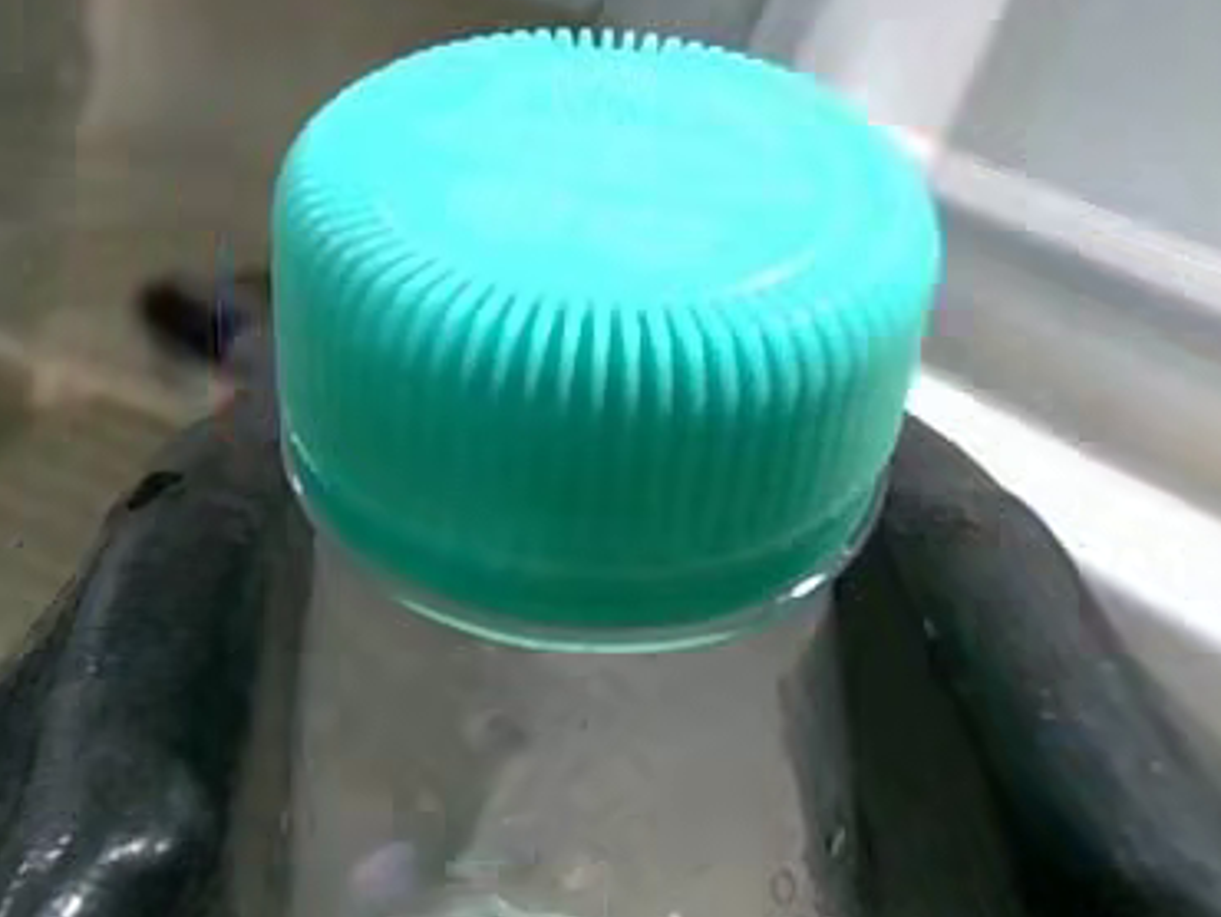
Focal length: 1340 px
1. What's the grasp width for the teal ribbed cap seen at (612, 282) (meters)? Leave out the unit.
0.032
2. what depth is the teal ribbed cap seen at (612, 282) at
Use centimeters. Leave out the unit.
6.1
